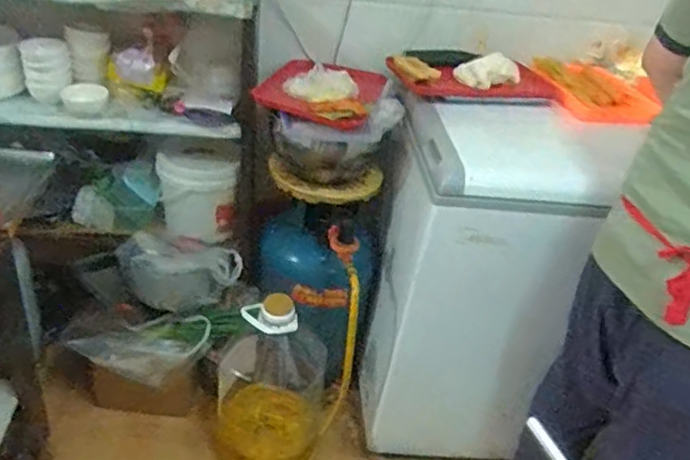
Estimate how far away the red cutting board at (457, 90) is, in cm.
148.3
